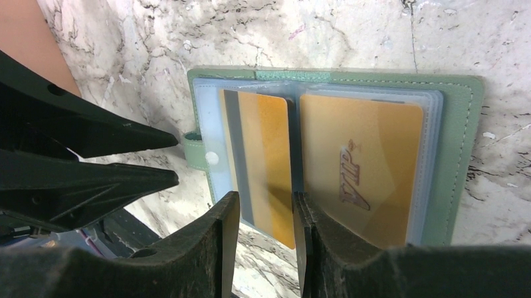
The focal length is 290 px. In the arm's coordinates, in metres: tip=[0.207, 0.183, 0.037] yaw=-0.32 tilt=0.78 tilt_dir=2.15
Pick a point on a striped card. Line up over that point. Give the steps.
Striped card: pixel (262, 166)
Where the gripper would land: (277, 189)
Offset right in the image ≈ -0.011 m
Offset up in the image ≈ 0.011 m
Image right, in the arm's axes = (cos(yaw), sin(yaw)) = (cos(-0.32), sin(-0.32)) = (0.949, -0.315)
Image up, in the arm's axes = (-sin(yaw), cos(yaw)) = (0.315, 0.949)
Move = offset right · image right + offset up · image up = -0.011 · (0.949, -0.315) + 0.011 · (0.315, 0.949) = (-0.007, 0.014) m
Goal = tip + move = (0.207, 0.183) + (-0.007, 0.014) = (0.200, 0.197) m
Distance to move = √((-0.007)² + 0.014²) = 0.016 m
Lined up before moving (within 0.02 m)? 0.016 < 0.02, so yes
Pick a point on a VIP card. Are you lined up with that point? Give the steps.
VIP card: pixel (362, 166)
Where the gripper would land: (277, 189)
Offset right in the image ≈ 0.043 m
Offset up in the image ≈ 0.025 m
Image right, in the arm's axes = (cos(yaw), sin(yaw)) = (cos(-0.32), sin(-0.32)) = (0.949, -0.315)
Image up, in the arm's axes = (-sin(yaw), cos(yaw)) = (0.315, 0.949)
Move = offset right · image right + offset up · image up = 0.043 · (0.949, -0.315) + 0.025 · (0.315, 0.949) = (0.049, 0.010) m
Goal = tip + move = (0.207, 0.183) + (0.049, 0.010) = (0.256, 0.193) m
Distance to move = √(0.049² + 0.010²) = 0.050 m
Lined up (within 0.02 m)? 0.050 ≥ 0.02, so no
